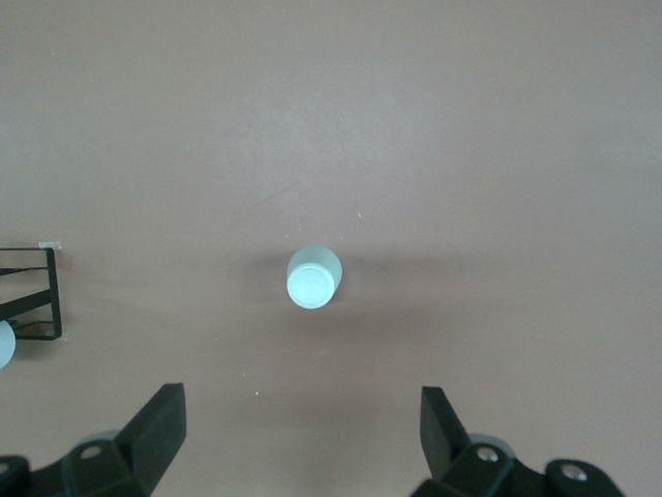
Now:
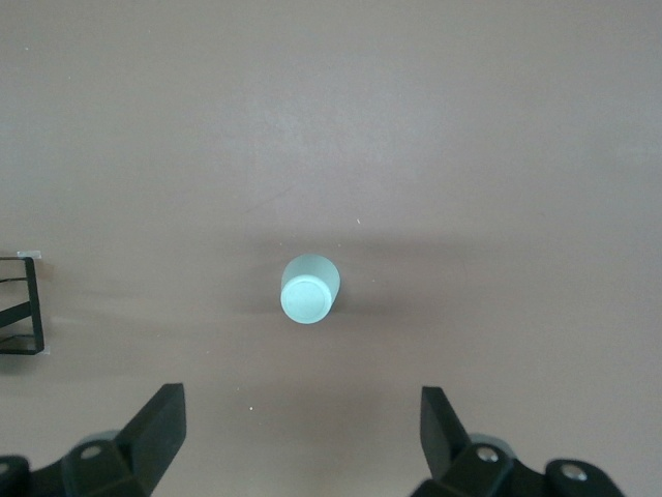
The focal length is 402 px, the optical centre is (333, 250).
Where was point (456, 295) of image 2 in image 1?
[452, 285]
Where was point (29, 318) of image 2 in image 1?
[48, 305]
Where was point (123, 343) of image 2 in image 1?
[136, 330]
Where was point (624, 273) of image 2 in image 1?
[611, 265]
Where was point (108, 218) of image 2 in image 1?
[124, 212]
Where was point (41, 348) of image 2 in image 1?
[59, 334]
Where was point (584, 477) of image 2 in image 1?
on the gripper
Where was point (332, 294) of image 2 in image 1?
[335, 282]
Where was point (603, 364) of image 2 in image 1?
[592, 353]
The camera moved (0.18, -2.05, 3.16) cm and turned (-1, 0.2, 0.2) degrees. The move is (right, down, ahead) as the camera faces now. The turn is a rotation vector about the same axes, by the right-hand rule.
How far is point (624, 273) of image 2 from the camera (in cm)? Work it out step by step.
Match in image 1: (611, 265)
Lens distortion: small
With the camera's turn undone = (611, 265) rotated by (1, -0.2, -0.2) degrees = (609, 257)
Parallax in y = 257 − 273 = -16 px
Pixels from centre = 257 − 250 = 7 px
Depth = (focal length × move down − pixels from centre × move ahead) / parallax = (402 × (-2.05) − 7 × 3.16) / (-16) = (-824.1 − 22.12) / (-16) = -846.22 / (-16) = 52.9 cm
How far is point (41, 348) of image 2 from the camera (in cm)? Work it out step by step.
Match in image 1: (59, 334)
Lens distortion: small
With the camera's turn undone = (59, 334) rotated by (1, -0.2, -0.2) degrees = (58, 328)
Parallax in y = 328 − 348 = -20 px
Pixels from centre = 328 − 250 = 78 px
Depth = (focal length × move down − pixels from centre × move ahead) / parallax = (402 × (-2.05) − 78 × 3.16) / (-20) = (-824.1 − 246.48) / (-20) = -1070.58 / (-20) = 53.5 cm
